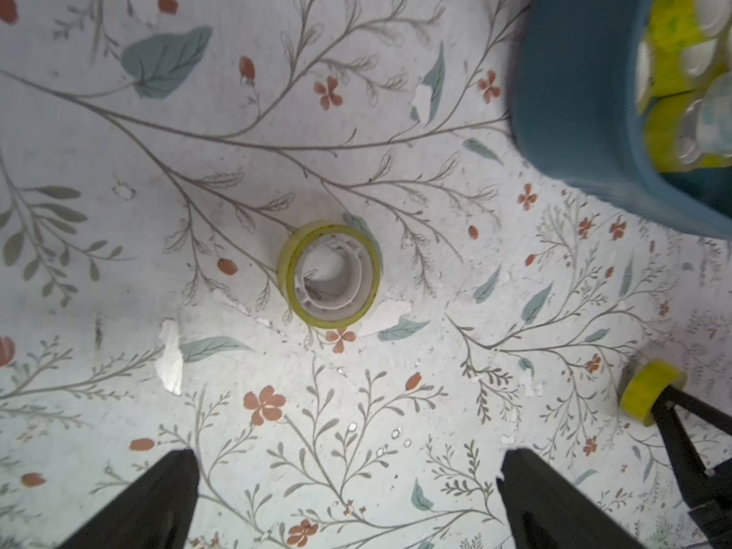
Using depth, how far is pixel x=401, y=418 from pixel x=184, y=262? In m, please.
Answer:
0.138 meters
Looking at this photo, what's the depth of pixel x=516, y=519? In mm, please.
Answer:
91 millimeters
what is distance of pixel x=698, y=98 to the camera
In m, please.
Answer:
0.224 meters
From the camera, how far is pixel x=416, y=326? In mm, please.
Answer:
186 millimeters
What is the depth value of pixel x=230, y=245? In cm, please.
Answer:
14.0 centimeters
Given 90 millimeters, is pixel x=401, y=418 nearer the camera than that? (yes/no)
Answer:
no
